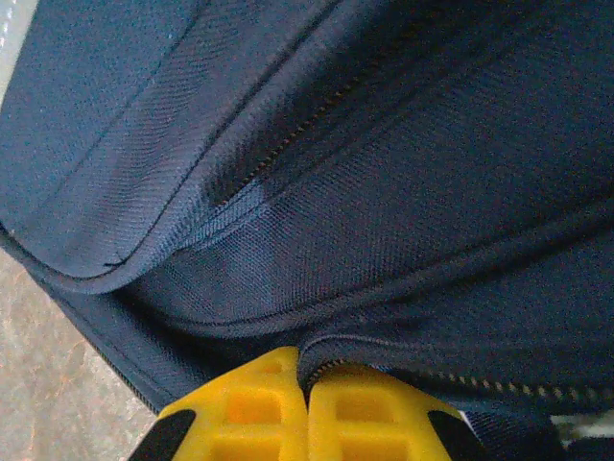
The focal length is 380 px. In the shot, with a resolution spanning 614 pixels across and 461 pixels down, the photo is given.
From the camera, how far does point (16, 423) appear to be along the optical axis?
0.380 metres

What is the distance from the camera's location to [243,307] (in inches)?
4.22

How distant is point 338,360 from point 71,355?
0.301 meters

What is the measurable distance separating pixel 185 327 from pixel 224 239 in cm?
3.3

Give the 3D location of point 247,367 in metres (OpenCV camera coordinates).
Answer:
(-0.013, 0.029, 0.078)

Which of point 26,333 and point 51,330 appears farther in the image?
point 26,333

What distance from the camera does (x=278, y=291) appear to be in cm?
10.2

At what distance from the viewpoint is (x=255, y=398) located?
0.234ft

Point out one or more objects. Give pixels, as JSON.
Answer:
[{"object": "zipper", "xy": [480, 384]}]

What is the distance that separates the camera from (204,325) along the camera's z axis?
0.114m

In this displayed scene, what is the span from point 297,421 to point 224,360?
58mm

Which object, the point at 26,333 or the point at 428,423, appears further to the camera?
the point at 26,333

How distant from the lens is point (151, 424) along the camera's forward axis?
0.250m

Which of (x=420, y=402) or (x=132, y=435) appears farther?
(x=132, y=435)

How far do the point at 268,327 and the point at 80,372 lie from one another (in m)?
0.269

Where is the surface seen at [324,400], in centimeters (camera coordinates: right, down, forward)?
(0.2, 3.1, 6.7)

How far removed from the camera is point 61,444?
13.03 inches

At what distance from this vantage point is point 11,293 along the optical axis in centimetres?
34.1
